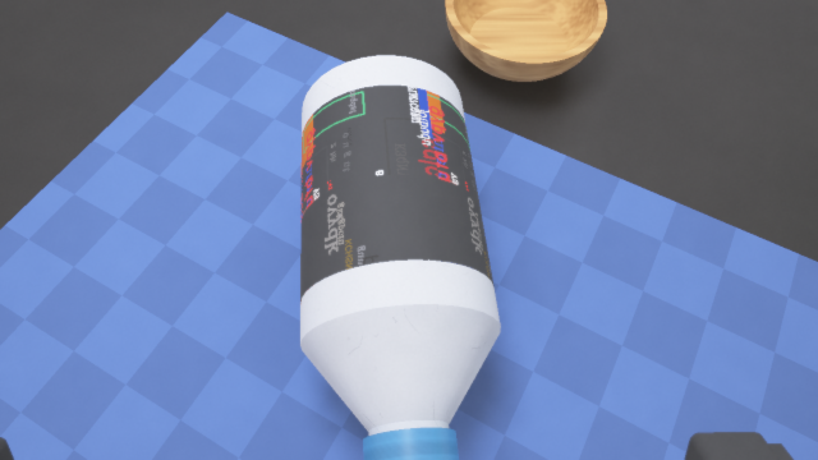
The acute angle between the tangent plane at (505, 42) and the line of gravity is 90°.
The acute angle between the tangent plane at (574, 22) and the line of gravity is 35°.
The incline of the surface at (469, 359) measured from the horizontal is 64°.
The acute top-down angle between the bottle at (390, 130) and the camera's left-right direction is 85°.
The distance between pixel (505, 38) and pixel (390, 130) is 5.7 inches.
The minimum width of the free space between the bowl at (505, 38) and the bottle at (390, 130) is 1.7 inches.
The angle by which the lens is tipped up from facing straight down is 29°.
